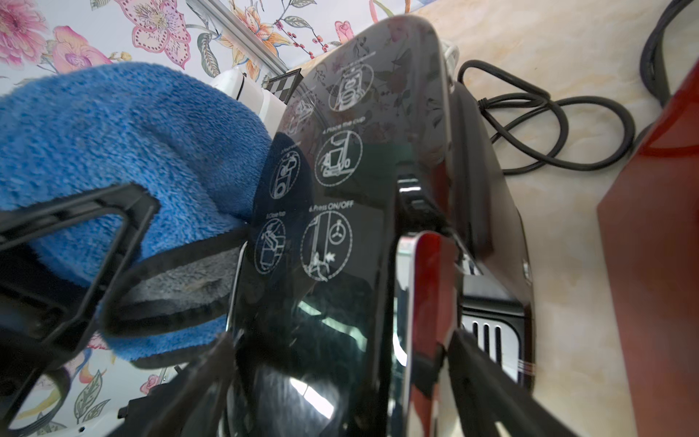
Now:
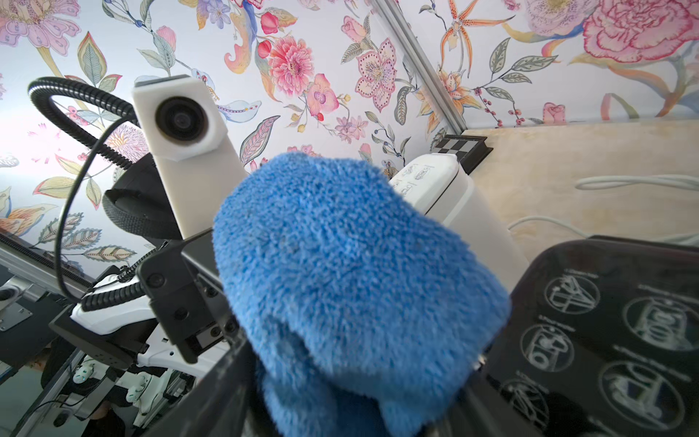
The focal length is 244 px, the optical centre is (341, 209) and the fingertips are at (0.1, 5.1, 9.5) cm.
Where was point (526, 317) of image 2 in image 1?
[274, 161]
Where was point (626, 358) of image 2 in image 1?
[329, 135]
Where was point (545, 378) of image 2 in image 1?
[283, 203]
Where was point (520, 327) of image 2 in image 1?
[270, 173]
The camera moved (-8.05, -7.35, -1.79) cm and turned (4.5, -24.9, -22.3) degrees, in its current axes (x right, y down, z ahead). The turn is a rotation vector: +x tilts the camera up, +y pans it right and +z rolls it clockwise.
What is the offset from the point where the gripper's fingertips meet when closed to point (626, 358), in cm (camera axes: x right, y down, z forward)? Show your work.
Same point in image 1: (329, 135)
Lens distortion: small
Corrected for the turn = (329, 135) rotated by (-4.5, 24.9, 22.3) degrees = (465, 172)
Parallax in y = 172 - 358 = -186 px
Pixels from centre = 172 - 209 = -37 px
Depth = (focal length * move down - pixels from centre * move ahead) / parallax = (244 * (-7.35) - (-37) * (-1.79)) / (-186) = (-1793.4 - 66.23) / (-186) = -1859.63 / (-186) = 10.0 cm
Right of the camera ~ 11.7 cm
Down from the camera ~ 5.7 cm
Offset = (right, down, depth) - fingertips = (11.7, 5.7, 10.0) - (0.1, 5.1, 9.5) = (11.6, 0.6, 0.5) cm
Is that point where the fingertips would close? no
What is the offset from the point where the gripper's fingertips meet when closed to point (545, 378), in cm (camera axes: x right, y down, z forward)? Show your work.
Same point in image 1: (283, 203)
Lens distortion: small
Corrected for the turn = (283, 203) rotated by (-4.5, 24.9, 22.3) degrees = (391, 221)
Parallax in y = 221 - 378 = -157 px
Pixels from centre = 221 - 209 = 12 px
Depth = (focal length * move down - pixels from centre * move ahead) / parallax = (244 * (-7.35) - 12 * (-1.79)) / (-157) = (-1793.4 - (-21.48)) / (-157) = -1771.92 / (-157) = 11.3 cm
Right of the camera ~ 9.5 cm
Down from the camera ~ 7.3 cm
Offset = (right, down, depth) - fingertips = (9.5, 7.3, 11.3) - (0.1, 5.1, 9.5) = (9.4, 2.2, 1.8) cm
Is that point where the fingertips would close? no
